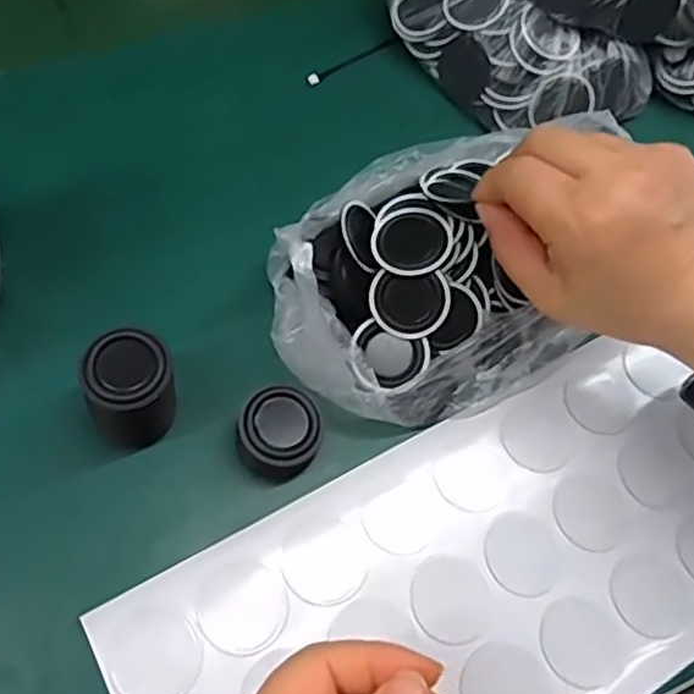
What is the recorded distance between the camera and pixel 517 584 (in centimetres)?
34.9

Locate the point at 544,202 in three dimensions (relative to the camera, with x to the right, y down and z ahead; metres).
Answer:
(0.078, -0.059, 0.300)

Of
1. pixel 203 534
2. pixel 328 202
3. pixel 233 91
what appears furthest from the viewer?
pixel 233 91

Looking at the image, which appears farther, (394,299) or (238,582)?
(394,299)

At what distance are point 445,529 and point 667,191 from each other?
0.575 feet

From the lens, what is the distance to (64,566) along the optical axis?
0.319m

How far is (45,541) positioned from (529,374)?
0.806 feet

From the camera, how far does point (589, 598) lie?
0.353 m

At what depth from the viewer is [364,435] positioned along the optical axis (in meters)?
0.371

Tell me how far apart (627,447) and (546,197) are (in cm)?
14.7

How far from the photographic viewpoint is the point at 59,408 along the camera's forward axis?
344 mm

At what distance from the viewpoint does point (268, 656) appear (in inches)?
12.55

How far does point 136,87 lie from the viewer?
0.439 meters

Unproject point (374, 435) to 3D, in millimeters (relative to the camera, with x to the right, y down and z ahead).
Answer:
(12, 43, 372)

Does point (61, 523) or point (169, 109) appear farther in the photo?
point (169, 109)

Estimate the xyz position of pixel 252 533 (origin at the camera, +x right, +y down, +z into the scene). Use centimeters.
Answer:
(-4.4, 8.4, 33.8)

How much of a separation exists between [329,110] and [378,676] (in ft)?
1.069

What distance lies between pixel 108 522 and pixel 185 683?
0.076 m

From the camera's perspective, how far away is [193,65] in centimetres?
45.2

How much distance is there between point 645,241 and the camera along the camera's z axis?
0.293m

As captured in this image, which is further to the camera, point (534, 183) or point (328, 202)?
point (328, 202)

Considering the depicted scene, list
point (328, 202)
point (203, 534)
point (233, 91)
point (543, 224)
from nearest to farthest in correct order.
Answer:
1. point (543, 224)
2. point (203, 534)
3. point (328, 202)
4. point (233, 91)

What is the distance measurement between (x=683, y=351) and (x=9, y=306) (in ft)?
1.044
